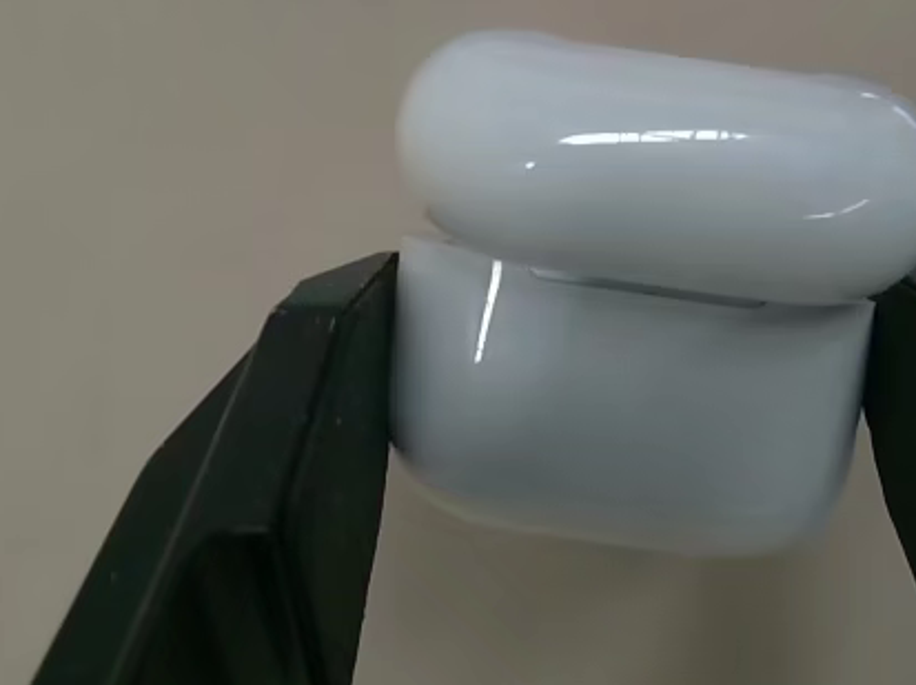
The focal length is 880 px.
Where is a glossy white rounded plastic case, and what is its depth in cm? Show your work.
Position in the image: (633, 351)
Edge pixels: (619, 541), (686, 60)
Span in pixels = sqrt((686 - 619)^2 + (541 - 60)^2) = 486 px
Physical span: about 4.8 cm
Depth = focal length * physical span / span in pixels = 880 * 4.8 / 486 = 8.7 cm
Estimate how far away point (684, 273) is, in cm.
7.9
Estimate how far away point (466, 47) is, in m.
0.081
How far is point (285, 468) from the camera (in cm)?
6.3
